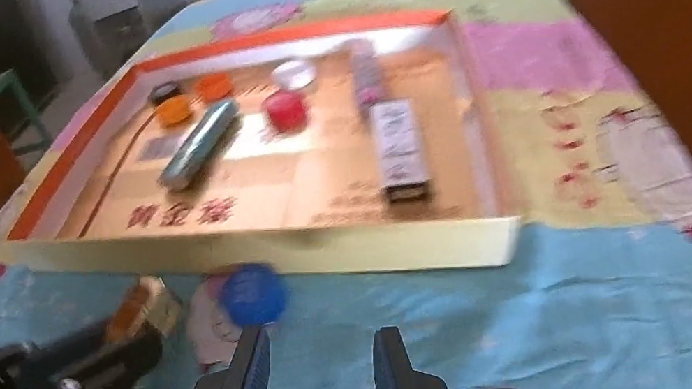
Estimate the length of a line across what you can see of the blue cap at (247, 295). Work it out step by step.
Physical size: about 3.0 cm
Edges: (220, 295), (286, 295)
Apparent size = 286 - 220 = 66 px
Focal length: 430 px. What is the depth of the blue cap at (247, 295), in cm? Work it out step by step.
Depth = focal length * physical size / apparent size = 430 * 3.0 / 66 = 19.5 cm
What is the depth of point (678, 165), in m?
0.201
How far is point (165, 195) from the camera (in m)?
0.268
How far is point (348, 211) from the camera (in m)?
0.226
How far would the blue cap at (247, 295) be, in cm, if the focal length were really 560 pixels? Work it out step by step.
Depth = focal length * physical size / apparent size = 560 * 3.0 / 66 = 25.5 cm
